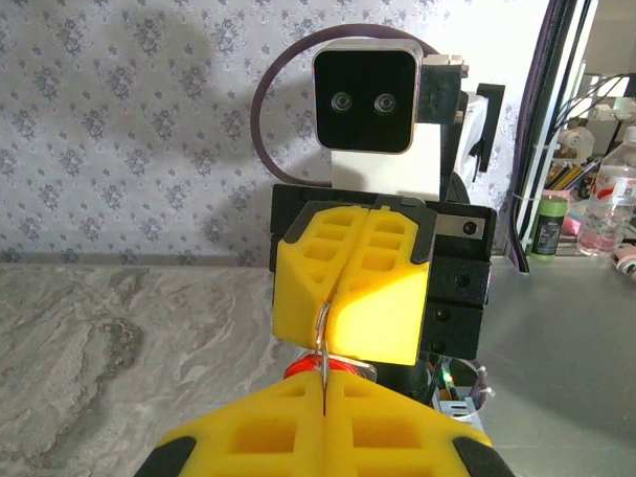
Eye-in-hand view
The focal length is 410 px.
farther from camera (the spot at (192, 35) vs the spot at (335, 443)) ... The spot at (192, 35).
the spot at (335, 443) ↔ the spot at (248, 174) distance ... 0.67 m.
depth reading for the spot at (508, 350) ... 0.54 m.
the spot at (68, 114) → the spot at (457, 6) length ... 0.63 m.
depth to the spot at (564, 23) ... 0.56 m.
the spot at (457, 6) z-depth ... 0.58 m.
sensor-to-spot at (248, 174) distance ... 0.71 m.
